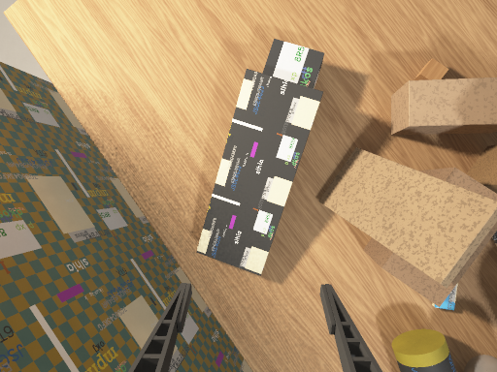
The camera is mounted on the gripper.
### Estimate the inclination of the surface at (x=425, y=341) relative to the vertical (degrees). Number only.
0

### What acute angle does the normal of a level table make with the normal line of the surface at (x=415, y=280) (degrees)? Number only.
0

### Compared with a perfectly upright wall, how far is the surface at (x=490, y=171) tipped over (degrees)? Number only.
0

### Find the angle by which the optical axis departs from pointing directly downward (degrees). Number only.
7

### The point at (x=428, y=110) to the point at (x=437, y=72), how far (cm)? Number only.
8

